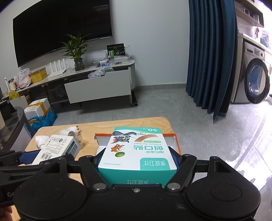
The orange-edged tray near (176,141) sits 32.3 cm from the camera.
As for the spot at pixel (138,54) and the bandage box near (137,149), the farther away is the spot at pixel (138,54).
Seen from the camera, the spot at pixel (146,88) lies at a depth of 165.1 cm.
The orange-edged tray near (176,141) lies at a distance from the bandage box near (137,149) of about 24.4 cm.
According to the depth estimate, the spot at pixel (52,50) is 108.7 cm from the camera.
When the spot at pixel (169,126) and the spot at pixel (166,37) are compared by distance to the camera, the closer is the spot at pixel (169,126).
